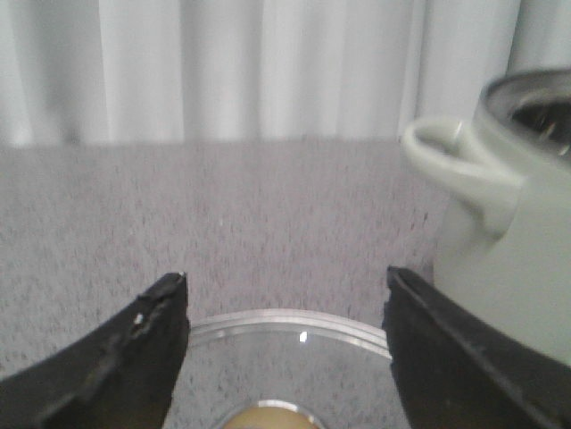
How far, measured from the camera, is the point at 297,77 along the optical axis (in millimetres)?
543

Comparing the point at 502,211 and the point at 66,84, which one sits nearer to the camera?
the point at 502,211

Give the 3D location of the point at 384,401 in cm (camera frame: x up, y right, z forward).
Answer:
(-10.4, 5.0, 22.6)

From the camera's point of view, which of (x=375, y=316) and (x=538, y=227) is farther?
(x=375, y=316)

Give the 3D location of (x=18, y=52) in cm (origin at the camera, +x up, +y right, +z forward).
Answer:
(15.8, -29.3, 48.5)

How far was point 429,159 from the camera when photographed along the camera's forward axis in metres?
0.189

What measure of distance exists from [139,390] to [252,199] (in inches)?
13.85

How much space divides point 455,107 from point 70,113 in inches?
19.12

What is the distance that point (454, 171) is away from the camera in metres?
0.181

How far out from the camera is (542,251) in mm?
169

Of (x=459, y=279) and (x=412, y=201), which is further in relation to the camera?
(x=412, y=201)

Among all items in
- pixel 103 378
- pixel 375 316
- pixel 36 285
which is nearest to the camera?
pixel 103 378

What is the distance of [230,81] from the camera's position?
54.4 cm

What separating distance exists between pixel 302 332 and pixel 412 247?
136mm

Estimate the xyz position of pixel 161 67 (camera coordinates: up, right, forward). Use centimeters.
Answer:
(15.0, -14.5, 51.4)

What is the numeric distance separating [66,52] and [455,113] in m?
0.484

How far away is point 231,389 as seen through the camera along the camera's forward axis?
0.231 meters

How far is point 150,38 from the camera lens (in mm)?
498

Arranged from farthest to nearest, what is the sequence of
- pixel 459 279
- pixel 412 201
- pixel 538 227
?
pixel 412 201
pixel 459 279
pixel 538 227

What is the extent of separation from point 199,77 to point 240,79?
1.95 inches

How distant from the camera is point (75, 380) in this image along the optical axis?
0.205ft

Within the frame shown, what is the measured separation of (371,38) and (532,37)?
0.222m

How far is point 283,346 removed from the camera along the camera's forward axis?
258mm
